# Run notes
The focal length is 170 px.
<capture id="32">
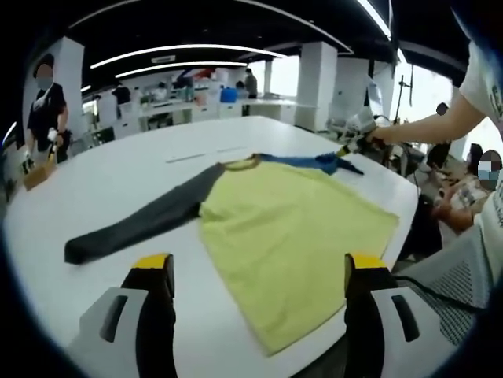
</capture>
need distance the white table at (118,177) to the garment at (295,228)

roughly 519 mm

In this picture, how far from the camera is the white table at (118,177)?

It's about 382 mm away.

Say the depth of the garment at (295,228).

272 mm, roughly.

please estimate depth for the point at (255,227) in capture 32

The point at (255,227) in capture 32 sits about 270 mm away.

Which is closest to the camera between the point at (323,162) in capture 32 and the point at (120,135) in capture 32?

Looks like the point at (323,162) in capture 32.

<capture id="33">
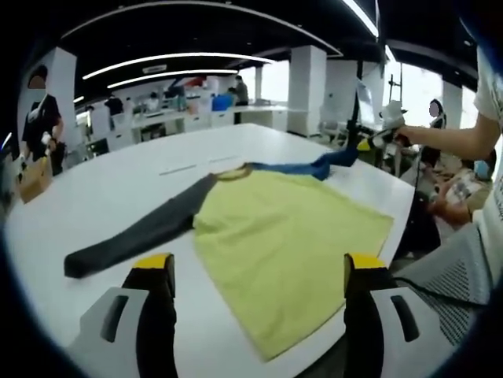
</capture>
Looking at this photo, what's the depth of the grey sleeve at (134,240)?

Close to 230 mm.

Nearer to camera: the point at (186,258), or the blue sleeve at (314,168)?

The point at (186,258) is closer.

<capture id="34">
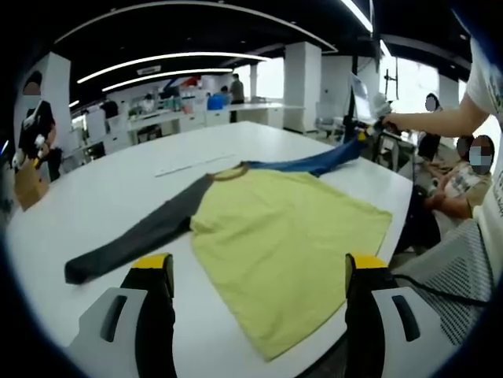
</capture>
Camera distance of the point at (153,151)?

It's roughly 685 mm from the lens.

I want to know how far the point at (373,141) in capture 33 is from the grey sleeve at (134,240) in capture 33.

Just about 621 mm.

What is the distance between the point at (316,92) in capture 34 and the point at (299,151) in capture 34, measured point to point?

They're about 4206 mm apart.

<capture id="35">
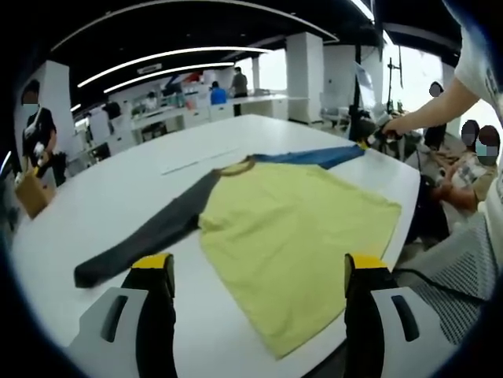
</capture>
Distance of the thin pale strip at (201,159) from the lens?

Approximately 540 mm.

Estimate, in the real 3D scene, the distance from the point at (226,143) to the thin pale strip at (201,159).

They're about 169 mm apart.

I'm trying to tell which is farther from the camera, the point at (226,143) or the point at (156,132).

The point at (156,132) is farther.

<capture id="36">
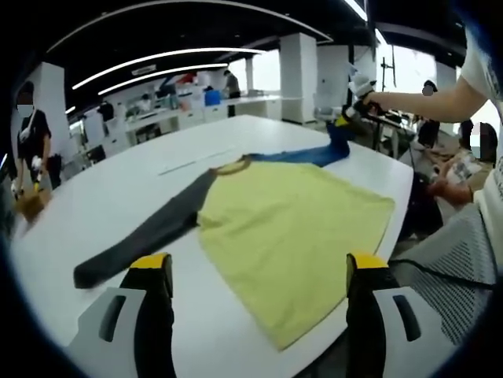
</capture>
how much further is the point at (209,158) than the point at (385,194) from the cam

213 mm farther.

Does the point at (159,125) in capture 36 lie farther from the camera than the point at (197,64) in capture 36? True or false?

False.

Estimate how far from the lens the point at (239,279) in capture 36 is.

The camera is 202 mm from the point at (239,279) in capture 36.

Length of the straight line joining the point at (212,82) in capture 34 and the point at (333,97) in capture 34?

4376 mm or so.

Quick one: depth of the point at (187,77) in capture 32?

4781 mm from the camera.

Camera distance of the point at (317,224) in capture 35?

Around 275 mm.

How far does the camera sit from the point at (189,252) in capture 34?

Approximately 238 mm.

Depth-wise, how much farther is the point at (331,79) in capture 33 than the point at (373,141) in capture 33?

It's 3497 mm farther away.

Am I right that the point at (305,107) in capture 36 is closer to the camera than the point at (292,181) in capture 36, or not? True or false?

False.

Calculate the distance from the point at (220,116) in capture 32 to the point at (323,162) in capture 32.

My estimate is 2196 mm.

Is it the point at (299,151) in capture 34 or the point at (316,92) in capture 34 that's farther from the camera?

It would be the point at (316,92) in capture 34.

